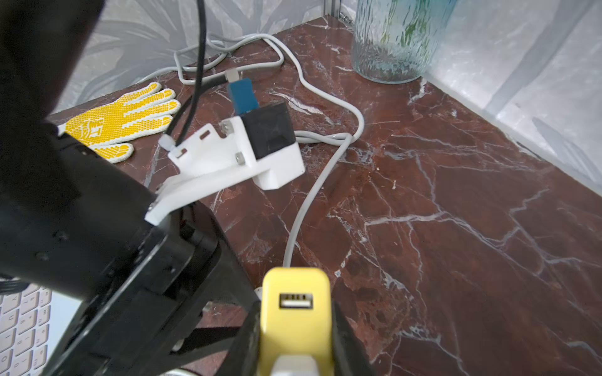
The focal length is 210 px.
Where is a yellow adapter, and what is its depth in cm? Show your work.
Pixel: (295, 295)
Edges: (260, 321), (331, 321)
Size in the image = 331 - 260 = 71 px
Actual size ≈ 2.5 cm
Distance = focal length · actual size / size in the image = 210 · 2.5 / 71 = 7.4 cm
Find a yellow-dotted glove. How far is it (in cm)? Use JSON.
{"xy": [136, 116], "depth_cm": 33.2}
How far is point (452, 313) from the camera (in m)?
0.170
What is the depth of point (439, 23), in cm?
26.6
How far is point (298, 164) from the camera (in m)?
0.129
